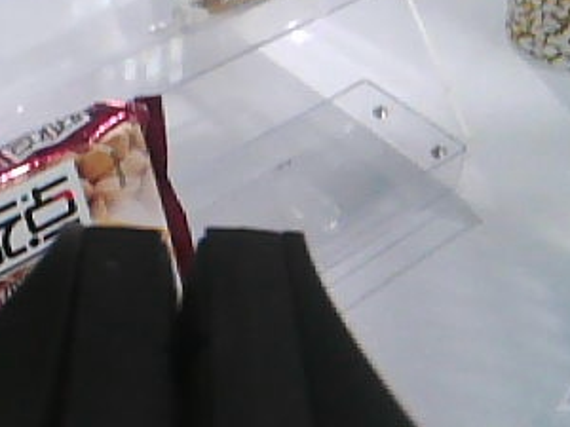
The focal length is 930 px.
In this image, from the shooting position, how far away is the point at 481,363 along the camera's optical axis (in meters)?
0.471

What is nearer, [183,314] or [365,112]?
[183,314]

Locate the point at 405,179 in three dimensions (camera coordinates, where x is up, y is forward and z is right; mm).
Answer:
(20, 554, 70)

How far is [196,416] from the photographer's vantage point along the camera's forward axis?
85 mm

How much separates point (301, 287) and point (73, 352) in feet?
0.089

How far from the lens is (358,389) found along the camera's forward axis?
0.295 feet

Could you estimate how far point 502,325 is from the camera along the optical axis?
1.601 feet

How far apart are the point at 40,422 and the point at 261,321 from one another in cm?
2.6

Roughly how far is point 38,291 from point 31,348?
0.011 meters

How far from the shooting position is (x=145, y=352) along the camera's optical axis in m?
0.092

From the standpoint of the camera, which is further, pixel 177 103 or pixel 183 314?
pixel 177 103

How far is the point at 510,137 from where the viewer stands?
22.95 inches

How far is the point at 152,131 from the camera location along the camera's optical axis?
0.400 m

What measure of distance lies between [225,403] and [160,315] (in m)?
0.017

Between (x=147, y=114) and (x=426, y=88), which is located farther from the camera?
(x=426, y=88)

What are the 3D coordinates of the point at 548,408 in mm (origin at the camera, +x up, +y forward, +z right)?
(-86, 457, 117)

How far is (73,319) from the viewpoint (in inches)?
3.73

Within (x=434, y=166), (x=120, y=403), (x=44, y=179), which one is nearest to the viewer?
(x=120, y=403)

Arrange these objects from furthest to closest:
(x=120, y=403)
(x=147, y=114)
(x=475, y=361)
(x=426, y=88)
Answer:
1. (x=426, y=88)
2. (x=475, y=361)
3. (x=147, y=114)
4. (x=120, y=403)

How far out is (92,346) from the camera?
9.1 centimetres

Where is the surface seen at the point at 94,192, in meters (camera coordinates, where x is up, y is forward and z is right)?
(0.008, 0.384, -0.079)

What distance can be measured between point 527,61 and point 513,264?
179 mm
